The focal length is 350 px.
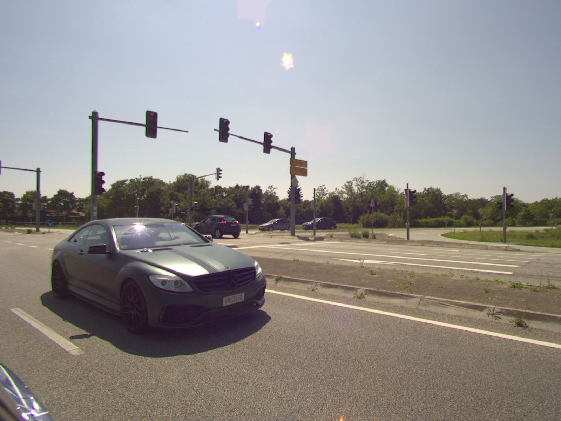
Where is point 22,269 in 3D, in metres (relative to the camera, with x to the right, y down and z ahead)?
(-7.13, 1.59, 9.90)

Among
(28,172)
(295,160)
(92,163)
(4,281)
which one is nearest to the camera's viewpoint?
(4,281)

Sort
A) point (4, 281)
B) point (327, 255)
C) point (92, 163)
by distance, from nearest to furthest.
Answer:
point (4, 281) → point (327, 255) → point (92, 163)

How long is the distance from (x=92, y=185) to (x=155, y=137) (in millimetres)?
4121

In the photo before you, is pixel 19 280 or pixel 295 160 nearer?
pixel 19 280

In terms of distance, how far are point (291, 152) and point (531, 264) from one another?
18.5m

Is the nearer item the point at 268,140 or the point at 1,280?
the point at 1,280

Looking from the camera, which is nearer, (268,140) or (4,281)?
(4,281)

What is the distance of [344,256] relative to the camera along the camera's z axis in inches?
443

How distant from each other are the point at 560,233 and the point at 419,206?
31.9 metres

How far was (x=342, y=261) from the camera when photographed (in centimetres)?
1034

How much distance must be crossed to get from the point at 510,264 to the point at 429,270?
8.59ft

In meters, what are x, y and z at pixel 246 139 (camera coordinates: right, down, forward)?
(-2.17, -4.47, 22.58)

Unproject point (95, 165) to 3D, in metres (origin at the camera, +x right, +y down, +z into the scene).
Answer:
(-9.01, -2.15, 17.30)

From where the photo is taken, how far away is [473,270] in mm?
8228

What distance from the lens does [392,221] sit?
71768 millimetres

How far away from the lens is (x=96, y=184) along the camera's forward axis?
1702 centimetres

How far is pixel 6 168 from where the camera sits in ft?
113

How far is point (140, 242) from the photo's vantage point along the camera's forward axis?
20.7ft

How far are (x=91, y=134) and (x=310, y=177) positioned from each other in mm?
14386

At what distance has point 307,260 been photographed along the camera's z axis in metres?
10.7

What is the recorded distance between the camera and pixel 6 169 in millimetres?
34329

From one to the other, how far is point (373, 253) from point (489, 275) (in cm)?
499
